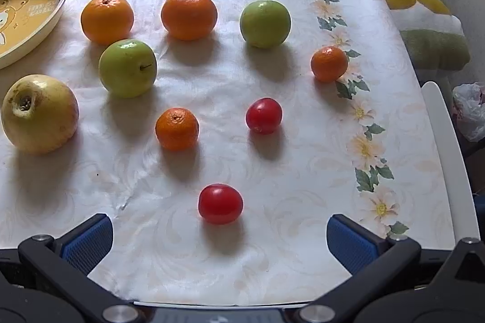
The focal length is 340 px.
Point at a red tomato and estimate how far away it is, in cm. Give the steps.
Pixel: (219, 201)
Edges: (198, 204), (242, 204)
Apparent span = 242 - 198 = 44 px
Actual span: about 3.2 cm
Depth = focal length * actual span / apparent span = 340 * 3.2 / 44 = 24.7 cm
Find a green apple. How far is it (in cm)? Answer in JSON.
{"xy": [126, 65], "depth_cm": 27.4}
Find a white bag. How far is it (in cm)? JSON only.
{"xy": [476, 105], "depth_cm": 62.7}
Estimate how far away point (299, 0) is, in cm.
38.2
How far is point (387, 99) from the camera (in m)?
0.305
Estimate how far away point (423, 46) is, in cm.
51.4
